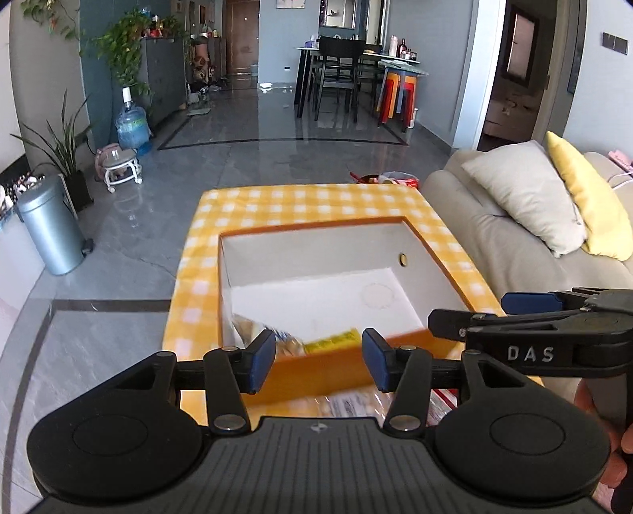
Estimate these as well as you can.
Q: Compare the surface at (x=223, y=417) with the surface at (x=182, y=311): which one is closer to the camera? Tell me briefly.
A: The surface at (x=223, y=417).
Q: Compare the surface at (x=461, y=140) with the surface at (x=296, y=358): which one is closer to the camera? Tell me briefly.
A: The surface at (x=296, y=358).
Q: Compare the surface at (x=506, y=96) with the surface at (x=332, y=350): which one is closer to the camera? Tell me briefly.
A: The surface at (x=332, y=350).
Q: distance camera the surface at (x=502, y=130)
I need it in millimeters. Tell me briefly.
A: Its depth is about 2758mm.
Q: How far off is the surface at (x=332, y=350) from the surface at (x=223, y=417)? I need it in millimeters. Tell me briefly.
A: Looks like 222mm.
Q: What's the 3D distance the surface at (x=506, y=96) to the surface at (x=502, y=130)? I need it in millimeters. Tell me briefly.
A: My estimate is 840mm.
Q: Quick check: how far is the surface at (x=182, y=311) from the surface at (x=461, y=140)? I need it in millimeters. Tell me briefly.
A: They're about 2473mm apart.
